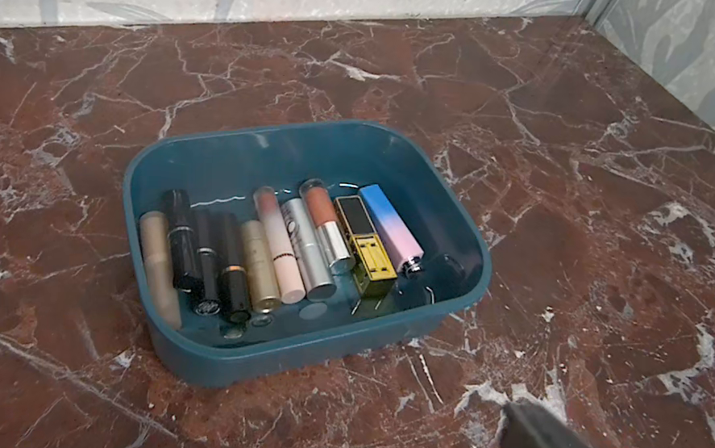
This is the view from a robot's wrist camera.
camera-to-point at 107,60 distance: 49.9 centimetres
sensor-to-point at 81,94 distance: 46.0 centimetres
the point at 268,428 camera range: 35.7 centimetres
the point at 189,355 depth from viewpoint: 29.7 centimetres
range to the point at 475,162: 58.8 centimetres
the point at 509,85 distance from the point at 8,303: 59.1 centimetres
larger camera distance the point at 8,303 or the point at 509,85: the point at 509,85
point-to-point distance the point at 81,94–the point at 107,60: 5.7 centimetres
